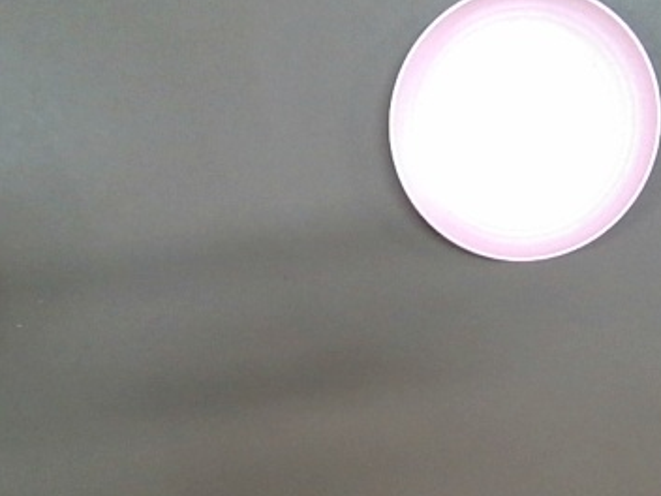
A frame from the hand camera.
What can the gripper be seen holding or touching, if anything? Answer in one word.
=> Nothing
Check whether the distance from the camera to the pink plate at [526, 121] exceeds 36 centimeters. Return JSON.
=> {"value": true}
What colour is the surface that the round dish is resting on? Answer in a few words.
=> Dark grey
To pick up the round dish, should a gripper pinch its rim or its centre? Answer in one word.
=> Rim
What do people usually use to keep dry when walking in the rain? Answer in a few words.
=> An umbrella or raincoat
